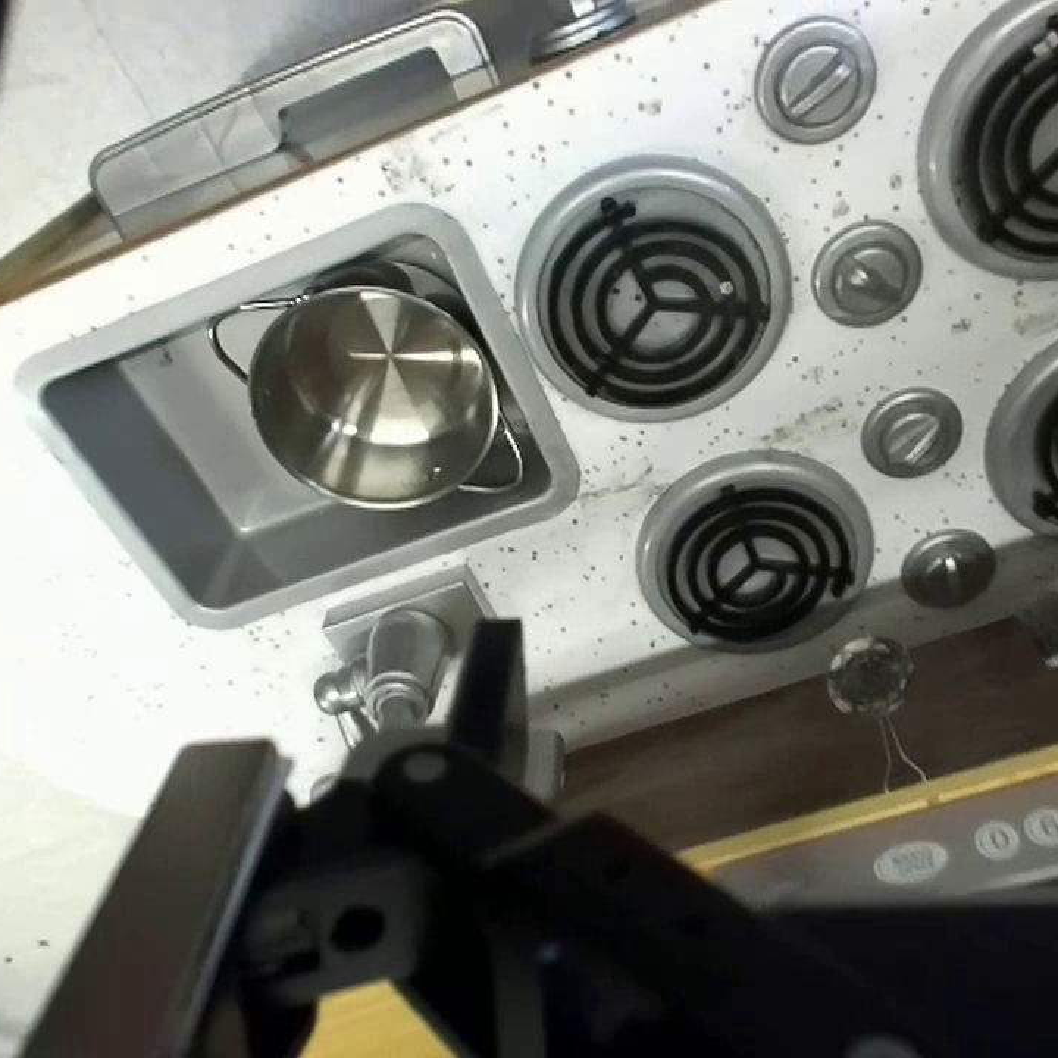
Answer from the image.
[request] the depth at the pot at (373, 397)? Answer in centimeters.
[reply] About 57.2 centimeters.
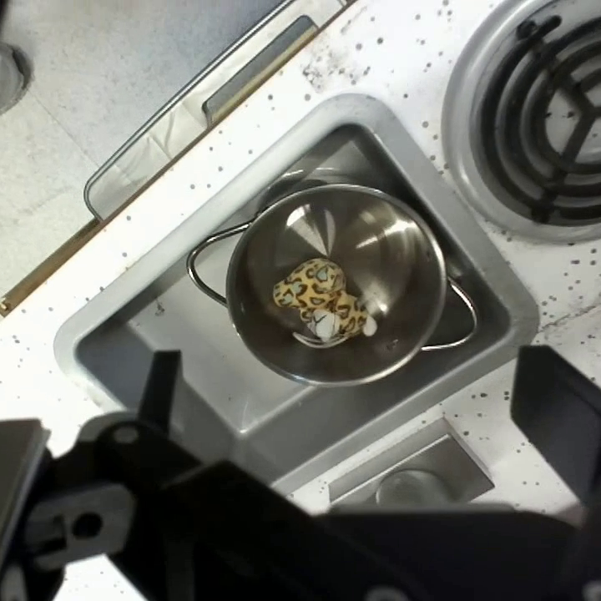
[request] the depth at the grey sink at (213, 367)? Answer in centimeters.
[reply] About 42.7 centimeters.
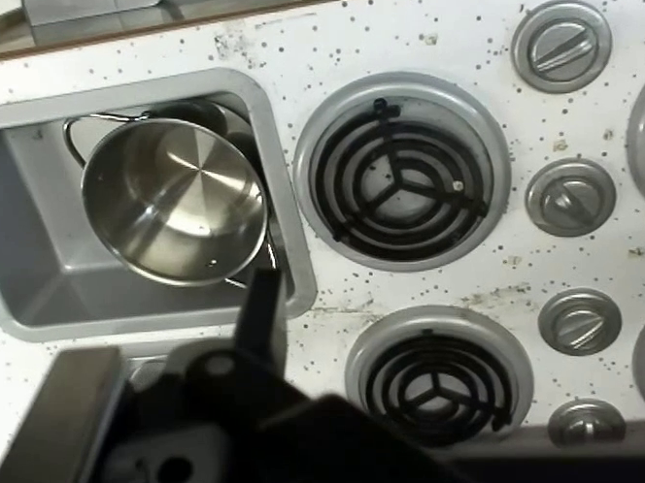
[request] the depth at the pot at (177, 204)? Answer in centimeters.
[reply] About 49.8 centimeters.
